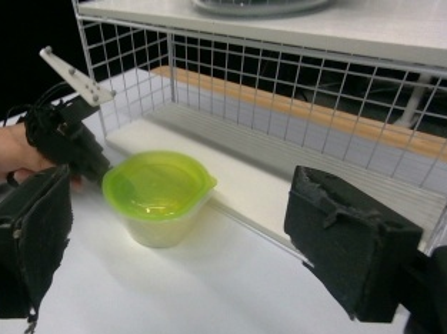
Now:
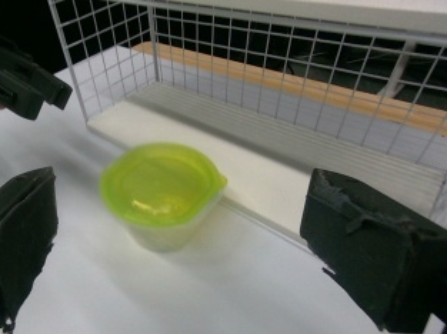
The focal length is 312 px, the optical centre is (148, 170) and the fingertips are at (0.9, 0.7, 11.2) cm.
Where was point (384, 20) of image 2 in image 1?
[387, 53]
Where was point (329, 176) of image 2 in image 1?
[310, 173]
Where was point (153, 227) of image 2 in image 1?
[146, 220]
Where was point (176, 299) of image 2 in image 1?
[169, 291]
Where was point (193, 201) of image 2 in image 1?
[184, 201]
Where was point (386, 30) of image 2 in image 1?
[388, 61]
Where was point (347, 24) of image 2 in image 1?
[351, 55]
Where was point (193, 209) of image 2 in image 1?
[183, 207]
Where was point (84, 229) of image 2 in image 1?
[93, 228]
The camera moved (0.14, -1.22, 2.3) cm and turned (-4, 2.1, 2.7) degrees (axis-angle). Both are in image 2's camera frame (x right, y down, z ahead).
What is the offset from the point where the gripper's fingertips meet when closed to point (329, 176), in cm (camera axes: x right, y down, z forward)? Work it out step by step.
Same point in image 1: (310, 173)
Lens distortion: small
Corrected for the turn = (310, 173) rotated by (4, -2.1, -2.7) degrees = (296, 144)
Shift in x = 296 - 329 = -33 px
Pixels from centre = 296 - 148 = 148 px
Depth = (focal length * move right - pixels from centre * move ahead) / shift = (312 * 0.14 - 148 * 2.3) / (-33) = (43.68 - 340.4) / (-33) = -296.72 / (-33) = 9.0 cm
Right of the camera = (x - centre x) * depth / focal length = (329 - 148) * 9.0 / 312 = 5.2 cm
Down from the camera = (y - centre y) * depth / focal length = (176 - 170) * 9.0 / 312 = 0.2 cm
From the fingertips = (right, down, depth) - fingertips = (5.2, 0.2, 9.0) - (0.9, 0.7, 11.2) = (4.3, -0.5, -2.2) cm
If I closed now, would that point be between the fingertips? maybe
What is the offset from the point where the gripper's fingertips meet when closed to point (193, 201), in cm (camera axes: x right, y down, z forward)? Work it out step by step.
Same point in image 1: (184, 201)
Lens distortion: too large to triangulate
Estimated depth ~ 25.6 cm
Right of the camera = (x - centre x) * depth / focal length = (193 - 148) * 25.6 / 312 = 3.7 cm
Down from the camera = (y - centre y) * depth / focal length = (201 - 170) * 25.6 / 312 = 2.5 cm
From the fingertips = (right, down, depth) - fingertips = (3.7, 2.5, 25.6) - (0.9, 0.7, 11.2) = (2.8, 1.8, 14.4) cm
If I closed now, would that point be between the fingertips? no
